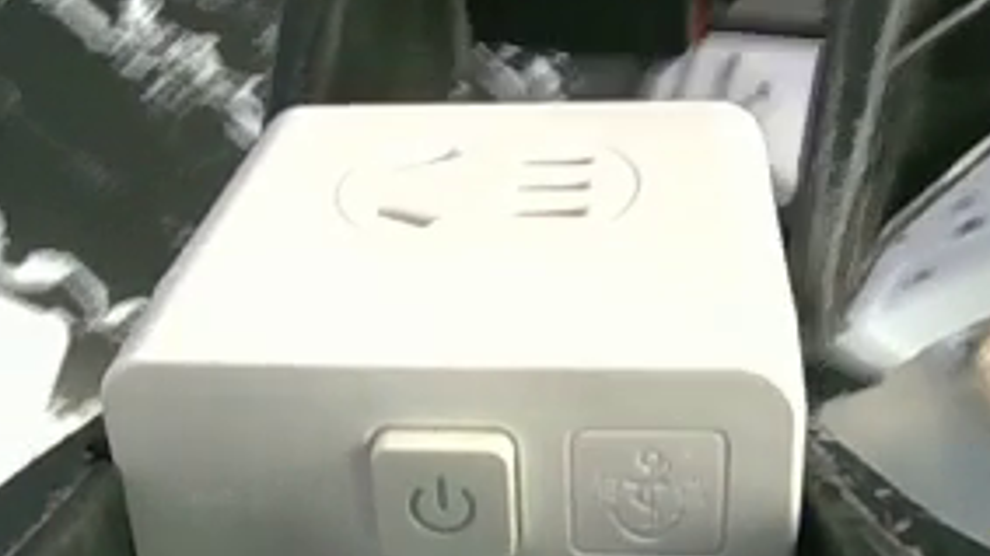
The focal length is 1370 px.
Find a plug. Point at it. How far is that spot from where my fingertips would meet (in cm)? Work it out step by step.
Where the fingertips would meet: pixel (477, 438), depth: about 14.9 cm
Plug: pixel (463, 484), depth: about 11.2 cm
Ahead = object depth - fingertip depth = 11.2 - 14.9 = -3.7 cm
Right of the fingertips: about -0.1 cm
Down from the fingertips: about -0.1 cm
Distance = sqrt(ahead^2 + right^2 + down^2) = sqrt((-3.7)^2 + (-0.1)^2 + (-0.1)^2) = 3.7 cm
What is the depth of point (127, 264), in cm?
53.4
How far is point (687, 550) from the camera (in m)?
0.115
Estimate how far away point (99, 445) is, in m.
0.123
